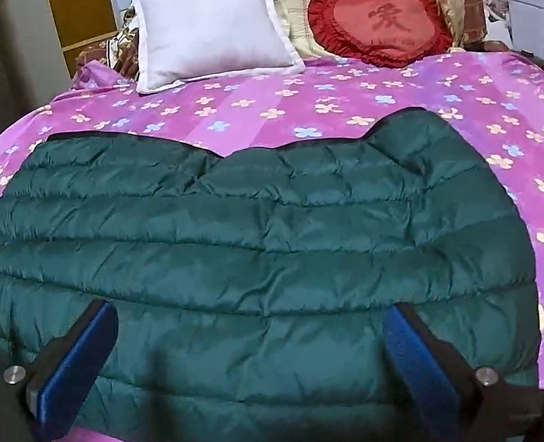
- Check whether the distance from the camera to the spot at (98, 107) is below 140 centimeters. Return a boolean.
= true
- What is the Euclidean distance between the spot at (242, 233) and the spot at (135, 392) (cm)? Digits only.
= 10.2
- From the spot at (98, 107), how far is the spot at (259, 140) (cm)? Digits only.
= 48.5
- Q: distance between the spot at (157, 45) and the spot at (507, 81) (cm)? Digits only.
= 89.2
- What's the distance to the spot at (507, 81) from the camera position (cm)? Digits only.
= 62.2
